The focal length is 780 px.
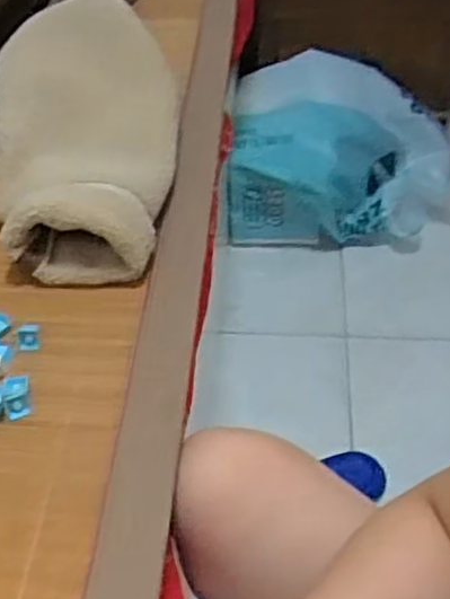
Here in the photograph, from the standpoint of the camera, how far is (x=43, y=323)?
25.85 inches

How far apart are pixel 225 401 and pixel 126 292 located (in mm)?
653

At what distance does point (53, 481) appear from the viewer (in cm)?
54.4

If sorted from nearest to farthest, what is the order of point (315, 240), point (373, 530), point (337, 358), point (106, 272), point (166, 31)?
point (373, 530), point (106, 272), point (166, 31), point (337, 358), point (315, 240)

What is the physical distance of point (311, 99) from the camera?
1482 mm

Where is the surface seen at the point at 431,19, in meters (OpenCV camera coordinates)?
(0.469, -0.635, 1.854)

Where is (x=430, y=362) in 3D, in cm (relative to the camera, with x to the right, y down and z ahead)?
(34.9, 10.9, 134.6)

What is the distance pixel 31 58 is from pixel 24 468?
0.473m

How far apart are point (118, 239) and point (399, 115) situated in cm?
105.0

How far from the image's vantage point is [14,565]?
484 millimetres

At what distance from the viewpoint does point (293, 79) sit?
4.927 ft

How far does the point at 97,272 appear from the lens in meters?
0.685

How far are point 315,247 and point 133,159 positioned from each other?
72.4 centimetres

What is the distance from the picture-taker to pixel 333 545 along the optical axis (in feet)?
1.772

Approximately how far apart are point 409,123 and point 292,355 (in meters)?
0.566

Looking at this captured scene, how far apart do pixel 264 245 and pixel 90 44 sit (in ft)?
2.175

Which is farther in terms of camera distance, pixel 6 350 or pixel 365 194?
pixel 365 194

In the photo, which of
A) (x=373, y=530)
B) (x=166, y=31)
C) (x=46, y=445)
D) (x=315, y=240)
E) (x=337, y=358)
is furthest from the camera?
(x=315, y=240)

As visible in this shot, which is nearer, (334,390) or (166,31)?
(166,31)

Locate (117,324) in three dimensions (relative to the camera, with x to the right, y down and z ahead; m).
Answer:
(-0.091, 0.021, 0.657)

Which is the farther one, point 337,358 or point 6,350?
point 337,358

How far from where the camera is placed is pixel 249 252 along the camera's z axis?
4.830ft

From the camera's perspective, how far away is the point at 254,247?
147.8 cm
